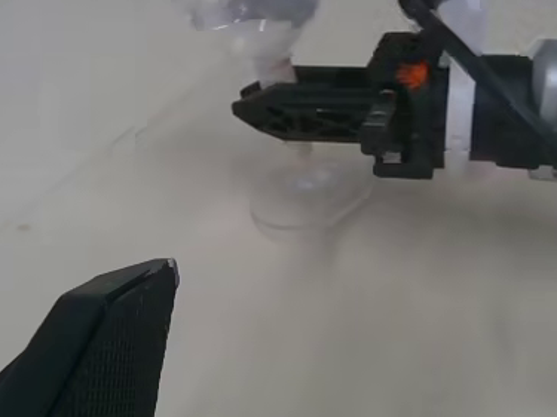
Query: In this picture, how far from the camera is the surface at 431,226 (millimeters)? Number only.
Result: 305
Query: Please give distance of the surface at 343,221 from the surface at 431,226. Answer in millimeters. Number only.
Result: 46
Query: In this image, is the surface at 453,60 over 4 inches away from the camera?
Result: Yes
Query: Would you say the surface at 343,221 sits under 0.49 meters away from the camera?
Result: Yes
